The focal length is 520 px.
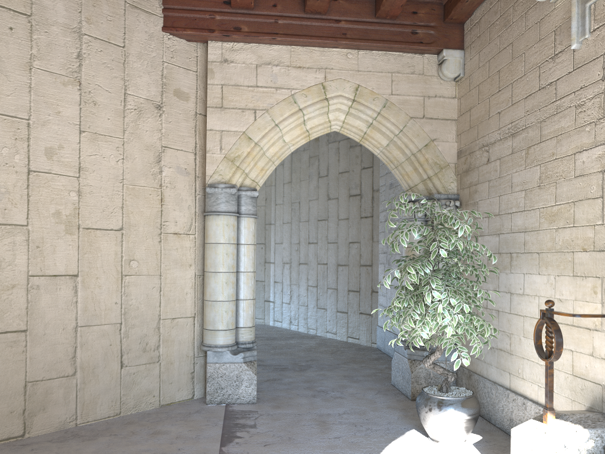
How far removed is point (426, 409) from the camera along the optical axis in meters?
3.30

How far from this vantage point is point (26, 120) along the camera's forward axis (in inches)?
132

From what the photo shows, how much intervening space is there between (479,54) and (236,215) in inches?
90.8

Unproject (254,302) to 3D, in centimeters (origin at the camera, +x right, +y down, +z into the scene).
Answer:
(-41, 44, 445)

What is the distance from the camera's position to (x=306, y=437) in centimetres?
344

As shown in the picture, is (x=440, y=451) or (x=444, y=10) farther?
(x=444, y=10)

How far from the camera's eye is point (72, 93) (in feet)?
11.7

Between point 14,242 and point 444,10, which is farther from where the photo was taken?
point 444,10

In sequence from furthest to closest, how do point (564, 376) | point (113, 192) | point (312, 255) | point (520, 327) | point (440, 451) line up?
1. point (312, 255)
2. point (113, 192)
3. point (520, 327)
4. point (440, 451)
5. point (564, 376)

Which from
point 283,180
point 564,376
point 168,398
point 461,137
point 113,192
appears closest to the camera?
point 564,376

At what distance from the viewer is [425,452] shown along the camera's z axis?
10.5 ft

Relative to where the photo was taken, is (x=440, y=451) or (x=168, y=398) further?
(x=168, y=398)

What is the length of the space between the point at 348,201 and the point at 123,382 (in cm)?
450

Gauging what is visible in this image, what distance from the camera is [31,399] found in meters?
3.37

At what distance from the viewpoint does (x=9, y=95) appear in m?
3.27

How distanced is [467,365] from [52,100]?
3.11 meters

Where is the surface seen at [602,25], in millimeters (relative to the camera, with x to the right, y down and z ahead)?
(1544, -1161, 2695)

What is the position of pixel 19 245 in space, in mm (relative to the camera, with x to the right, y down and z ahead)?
(-1792, -37, 3317)

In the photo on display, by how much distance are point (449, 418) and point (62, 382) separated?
2.54 metres

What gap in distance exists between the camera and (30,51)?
3.37m

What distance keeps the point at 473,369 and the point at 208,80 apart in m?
3.14

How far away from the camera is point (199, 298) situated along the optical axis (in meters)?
4.37

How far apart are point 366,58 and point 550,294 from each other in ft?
8.10
